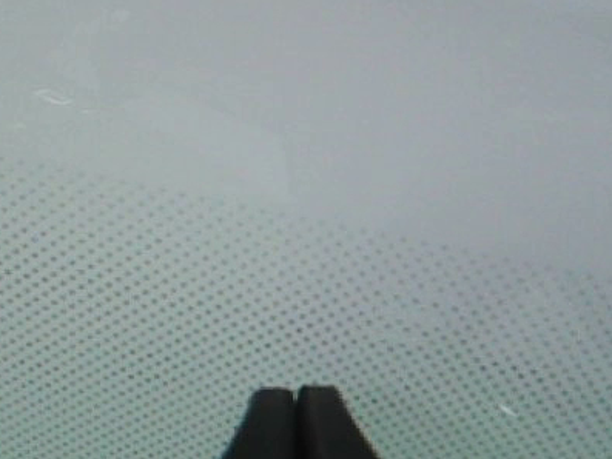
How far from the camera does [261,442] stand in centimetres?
9.7

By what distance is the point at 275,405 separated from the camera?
0.109 m

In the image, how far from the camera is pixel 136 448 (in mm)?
297

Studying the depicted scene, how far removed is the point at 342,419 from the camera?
0.347ft
